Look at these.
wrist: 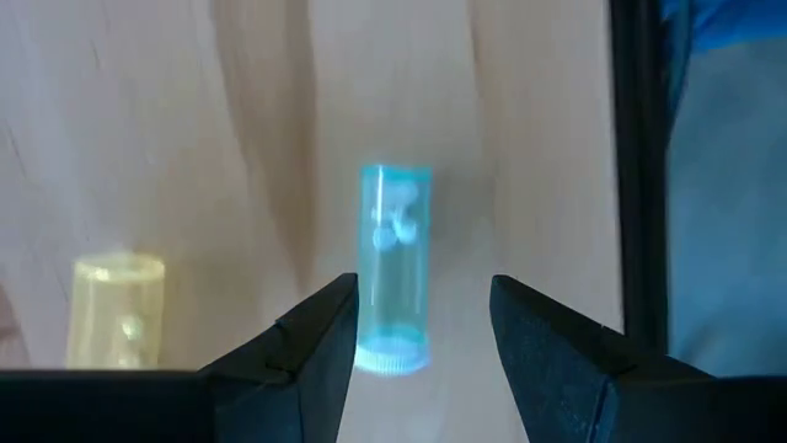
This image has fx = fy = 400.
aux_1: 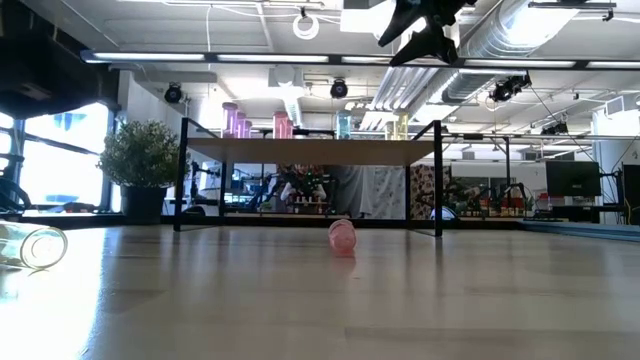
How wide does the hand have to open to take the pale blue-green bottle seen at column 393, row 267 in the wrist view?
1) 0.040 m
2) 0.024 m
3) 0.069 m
2
